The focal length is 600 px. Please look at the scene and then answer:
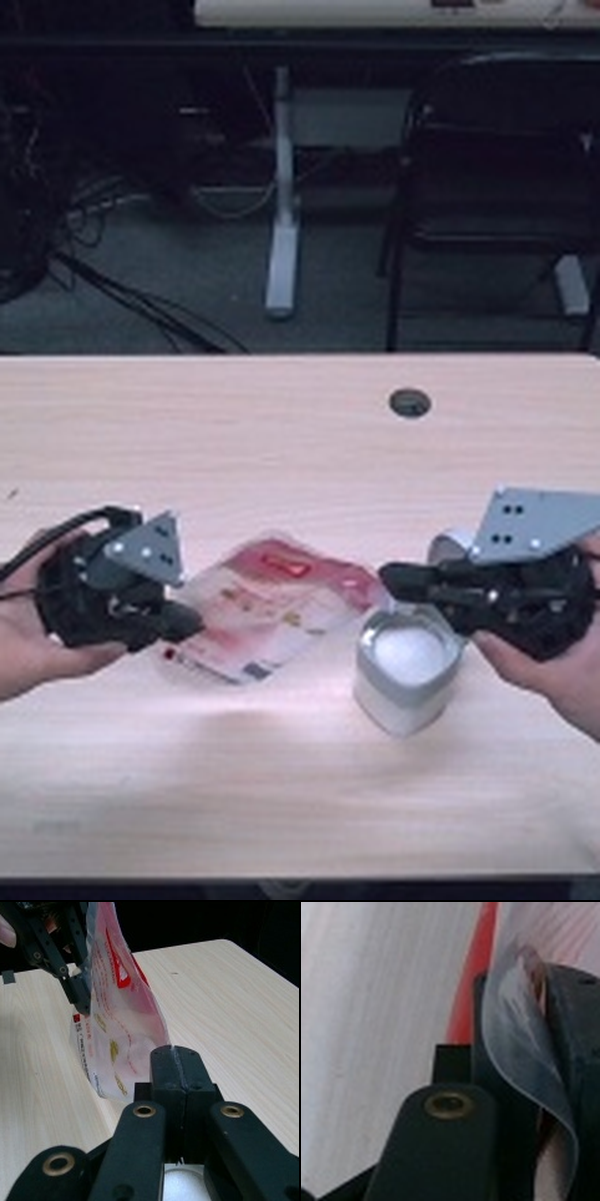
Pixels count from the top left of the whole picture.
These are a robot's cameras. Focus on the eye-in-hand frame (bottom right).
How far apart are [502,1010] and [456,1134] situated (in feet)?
0.10

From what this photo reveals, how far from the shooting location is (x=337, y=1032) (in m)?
0.25

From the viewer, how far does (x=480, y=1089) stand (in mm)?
80

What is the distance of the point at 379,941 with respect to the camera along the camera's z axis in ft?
0.83

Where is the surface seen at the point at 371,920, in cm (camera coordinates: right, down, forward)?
(-3.4, -5.7, 25.5)

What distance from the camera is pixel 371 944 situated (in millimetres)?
254

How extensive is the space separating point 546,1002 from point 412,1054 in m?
0.14

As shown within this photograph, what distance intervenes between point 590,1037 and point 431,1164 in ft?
0.11

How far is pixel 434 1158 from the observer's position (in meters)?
0.07

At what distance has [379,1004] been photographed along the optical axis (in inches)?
9.79

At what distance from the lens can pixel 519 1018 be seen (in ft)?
0.32

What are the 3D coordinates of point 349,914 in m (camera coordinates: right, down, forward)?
(-0.043, -0.059, 0.257)

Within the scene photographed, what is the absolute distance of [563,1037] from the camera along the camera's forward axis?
0.295 ft

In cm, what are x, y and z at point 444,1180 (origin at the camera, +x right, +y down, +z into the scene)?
(0.0, 1.4, 6.4)

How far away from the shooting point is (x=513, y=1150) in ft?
0.28
